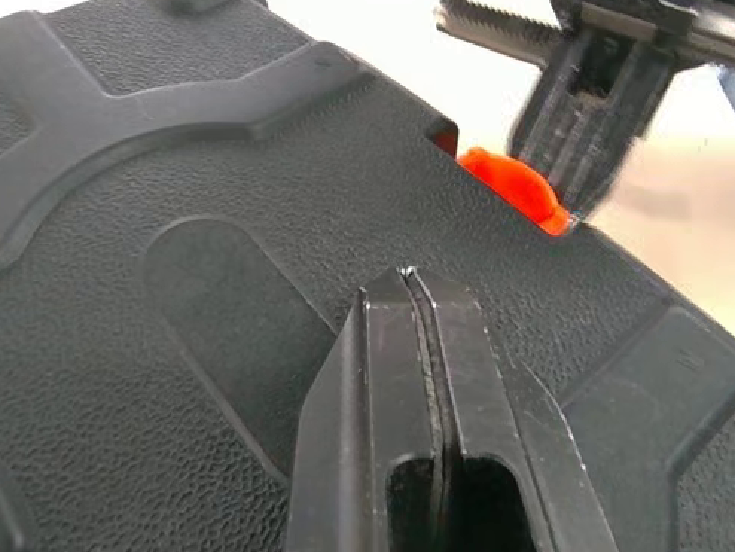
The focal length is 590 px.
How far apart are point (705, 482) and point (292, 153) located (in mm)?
96

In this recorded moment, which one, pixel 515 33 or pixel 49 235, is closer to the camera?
pixel 49 235

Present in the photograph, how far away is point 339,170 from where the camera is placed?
0.123 meters

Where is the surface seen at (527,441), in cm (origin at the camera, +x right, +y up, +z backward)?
(1.7, -1.7, -6.2)

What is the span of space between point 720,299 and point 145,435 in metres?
0.164

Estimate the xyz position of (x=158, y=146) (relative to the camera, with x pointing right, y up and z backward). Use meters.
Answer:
(-0.043, 0.027, -0.121)

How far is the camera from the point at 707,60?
143 millimetres

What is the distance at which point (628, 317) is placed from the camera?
0.109 m

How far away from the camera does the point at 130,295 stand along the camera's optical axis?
0.101 m

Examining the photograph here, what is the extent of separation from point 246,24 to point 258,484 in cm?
11.5

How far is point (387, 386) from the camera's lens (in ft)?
0.212

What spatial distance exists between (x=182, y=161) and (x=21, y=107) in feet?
0.127

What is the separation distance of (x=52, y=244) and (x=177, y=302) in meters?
0.026

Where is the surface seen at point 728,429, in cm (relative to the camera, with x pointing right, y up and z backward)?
(6.0, -2.6, -9.9)

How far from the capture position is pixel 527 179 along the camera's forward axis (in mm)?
128

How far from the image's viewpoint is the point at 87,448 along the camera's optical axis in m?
0.086

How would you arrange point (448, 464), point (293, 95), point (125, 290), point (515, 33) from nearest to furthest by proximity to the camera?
point (448, 464) → point (125, 290) → point (293, 95) → point (515, 33)

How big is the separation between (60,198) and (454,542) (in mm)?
93

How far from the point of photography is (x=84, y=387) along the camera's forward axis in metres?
0.091

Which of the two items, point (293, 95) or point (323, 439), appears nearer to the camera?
point (323, 439)

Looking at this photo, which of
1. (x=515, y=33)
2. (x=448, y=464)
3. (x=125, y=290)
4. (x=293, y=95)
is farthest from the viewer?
(x=515, y=33)

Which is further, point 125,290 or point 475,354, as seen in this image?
point 125,290

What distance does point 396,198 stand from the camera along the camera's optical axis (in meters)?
0.121
